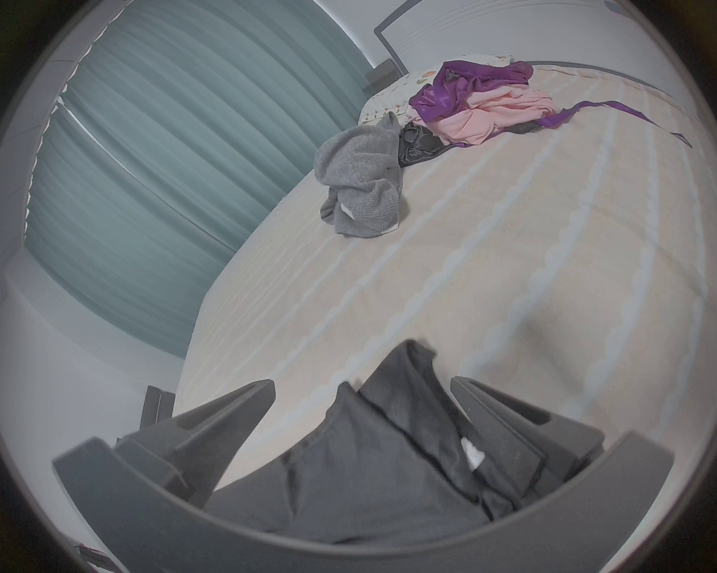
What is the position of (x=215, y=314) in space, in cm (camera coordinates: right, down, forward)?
(-57.9, 11.3, 67.2)

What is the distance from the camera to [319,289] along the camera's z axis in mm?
292

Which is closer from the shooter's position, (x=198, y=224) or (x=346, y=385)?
(x=346, y=385)

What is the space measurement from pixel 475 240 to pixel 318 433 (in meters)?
0.251

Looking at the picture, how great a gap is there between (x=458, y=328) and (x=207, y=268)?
1760 mm

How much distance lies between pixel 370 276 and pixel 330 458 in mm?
203

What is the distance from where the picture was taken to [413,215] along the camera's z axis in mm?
252

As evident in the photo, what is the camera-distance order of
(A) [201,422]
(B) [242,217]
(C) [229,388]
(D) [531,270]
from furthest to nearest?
1. (B) [242,217]
2. (C) [229,388]
3. (D) [531,270]
4. (A) [201,422]

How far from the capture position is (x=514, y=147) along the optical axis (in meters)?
0.196

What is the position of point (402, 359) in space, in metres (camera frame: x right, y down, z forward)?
(0.037, 0.060, 0.151)

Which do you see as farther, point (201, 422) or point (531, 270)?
point (531, 270)

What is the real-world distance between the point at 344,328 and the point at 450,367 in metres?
0.126

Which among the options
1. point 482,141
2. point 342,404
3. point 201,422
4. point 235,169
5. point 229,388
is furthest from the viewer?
point 235,169

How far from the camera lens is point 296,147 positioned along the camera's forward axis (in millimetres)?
1119

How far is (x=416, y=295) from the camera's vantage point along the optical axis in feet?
0.617

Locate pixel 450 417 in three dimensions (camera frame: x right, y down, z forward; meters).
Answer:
(0.067, 0.094, 0.115)

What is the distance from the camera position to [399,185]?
30.9 centimetres

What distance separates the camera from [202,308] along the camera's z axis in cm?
101.7

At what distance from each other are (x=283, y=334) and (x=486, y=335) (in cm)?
27.2

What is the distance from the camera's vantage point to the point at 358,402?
16.0 centimetres

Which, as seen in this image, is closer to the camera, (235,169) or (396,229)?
(396,229)

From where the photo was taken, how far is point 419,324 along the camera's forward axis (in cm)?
17.1

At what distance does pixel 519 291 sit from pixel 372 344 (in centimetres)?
14.2
